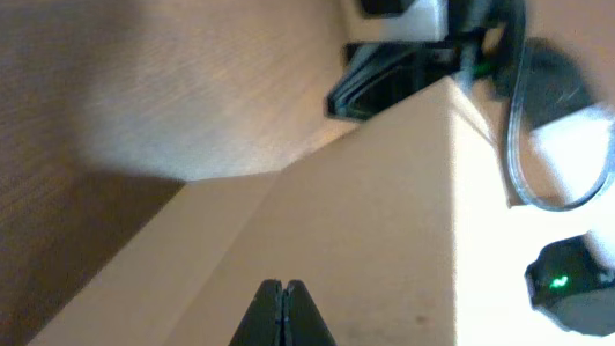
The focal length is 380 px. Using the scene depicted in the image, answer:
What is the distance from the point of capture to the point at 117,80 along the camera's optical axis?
0.276m

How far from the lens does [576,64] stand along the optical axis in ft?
1.031

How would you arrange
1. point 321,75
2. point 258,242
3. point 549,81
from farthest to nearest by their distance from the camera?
point 321,75
point 549,81
point 258,242

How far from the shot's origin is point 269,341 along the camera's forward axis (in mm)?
64

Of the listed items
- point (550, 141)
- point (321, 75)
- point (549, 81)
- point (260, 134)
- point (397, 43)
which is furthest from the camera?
point (321, 75)

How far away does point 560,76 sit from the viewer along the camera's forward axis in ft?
1.030

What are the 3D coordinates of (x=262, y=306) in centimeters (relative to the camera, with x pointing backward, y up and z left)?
(-7.7, -2.7, 0.9)

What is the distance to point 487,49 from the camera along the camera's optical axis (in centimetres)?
31.6

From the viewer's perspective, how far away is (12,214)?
202mm

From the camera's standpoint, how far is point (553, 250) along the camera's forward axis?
431mm

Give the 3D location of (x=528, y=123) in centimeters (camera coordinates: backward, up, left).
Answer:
(-33.6, 4.4, -19.4)

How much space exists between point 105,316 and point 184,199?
122 mm

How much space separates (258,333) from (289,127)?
495 millimetres

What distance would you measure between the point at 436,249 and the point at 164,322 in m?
0.124

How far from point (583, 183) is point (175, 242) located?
1.166ft

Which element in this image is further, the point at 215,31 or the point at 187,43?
the point at 215,31

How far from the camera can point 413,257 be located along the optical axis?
0.124 metres

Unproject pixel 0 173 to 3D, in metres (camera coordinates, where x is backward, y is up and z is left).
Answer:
(-0.198, 0.000, 0.171)

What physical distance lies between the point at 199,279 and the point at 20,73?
6.47 inches

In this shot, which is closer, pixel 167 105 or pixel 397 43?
pixel 397 43

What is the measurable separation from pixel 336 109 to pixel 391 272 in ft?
0.493

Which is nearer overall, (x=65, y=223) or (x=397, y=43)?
(x=65, y=223)

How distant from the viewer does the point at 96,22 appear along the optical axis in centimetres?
26.3
